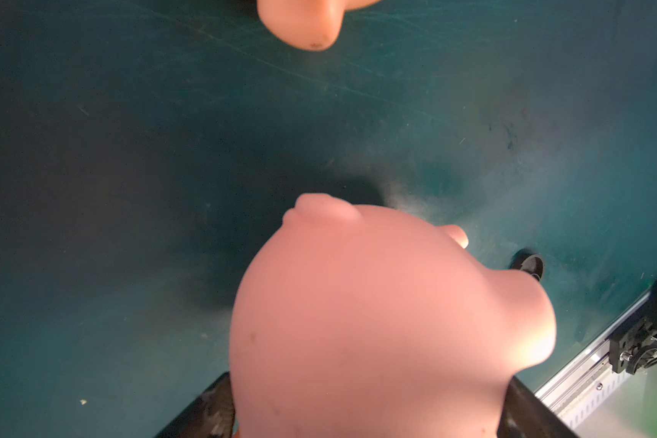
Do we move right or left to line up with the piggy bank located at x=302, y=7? left
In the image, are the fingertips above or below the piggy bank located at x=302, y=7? below
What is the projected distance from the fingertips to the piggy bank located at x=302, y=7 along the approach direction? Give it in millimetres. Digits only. 31
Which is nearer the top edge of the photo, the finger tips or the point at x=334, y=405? the finger tips
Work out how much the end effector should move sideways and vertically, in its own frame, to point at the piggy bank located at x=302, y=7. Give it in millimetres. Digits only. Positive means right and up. -17, 106
